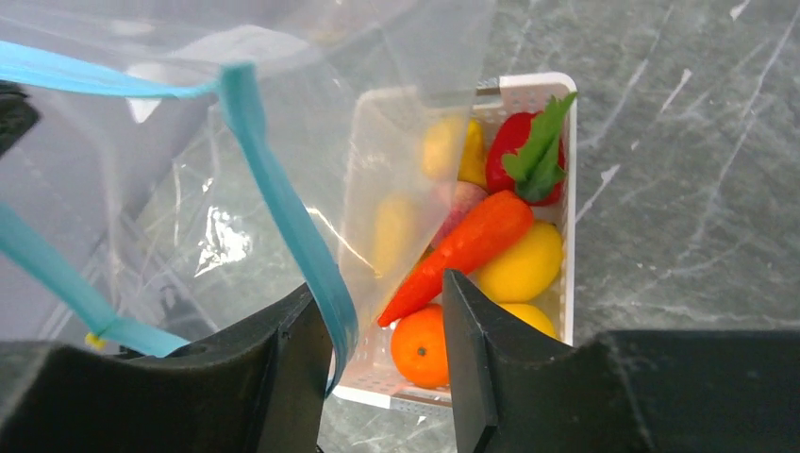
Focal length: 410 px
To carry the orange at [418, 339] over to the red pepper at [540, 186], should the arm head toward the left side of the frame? no
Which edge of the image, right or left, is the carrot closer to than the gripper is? right
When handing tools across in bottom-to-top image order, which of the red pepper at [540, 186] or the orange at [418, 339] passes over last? the red pepper
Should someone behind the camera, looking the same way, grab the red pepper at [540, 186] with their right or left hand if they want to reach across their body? left
